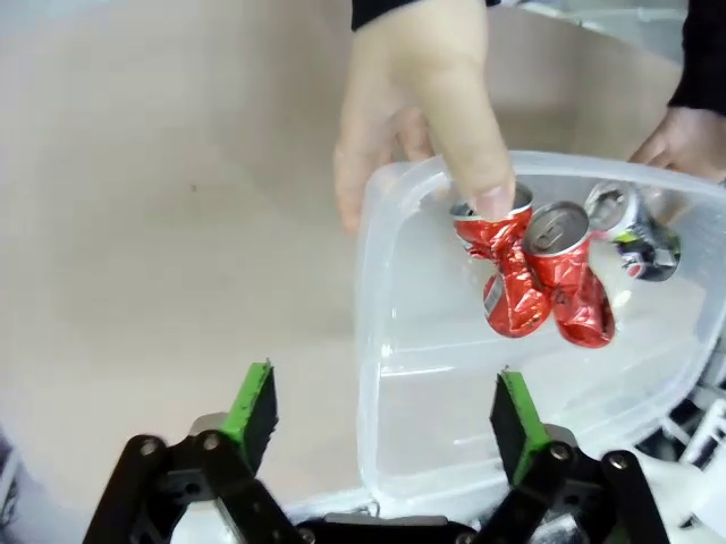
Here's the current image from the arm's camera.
Query: Say the depth of the spot at column 343, row 432.
(a) 0.478 m
(b) 0.259 m
Result: a
Query: What's the camera's distance to the spot at column 600, row 309?
(a) 0.256 m
(b) 0.393 m
(c) 0.166 m
Result: a
Query: Find the real distance, not the image one, between the spot at column 226, row 268 and the spot at column 50, row 197.
(a) 0.054 m
(b) 0.099 m
(c) 0.029 m
(d) 0.181 m
Result: d
